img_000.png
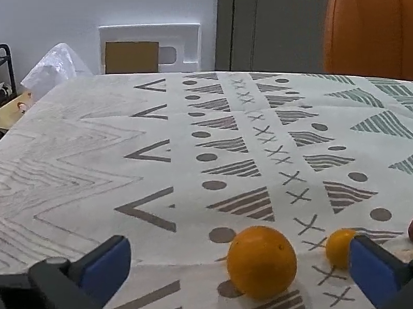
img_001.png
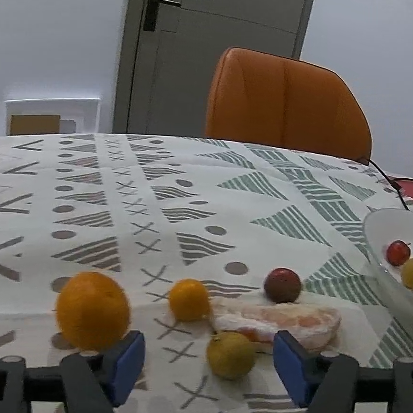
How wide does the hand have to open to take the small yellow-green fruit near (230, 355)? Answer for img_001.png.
1.0 in
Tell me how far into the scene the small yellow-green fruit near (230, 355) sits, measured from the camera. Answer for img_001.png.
6.8 in
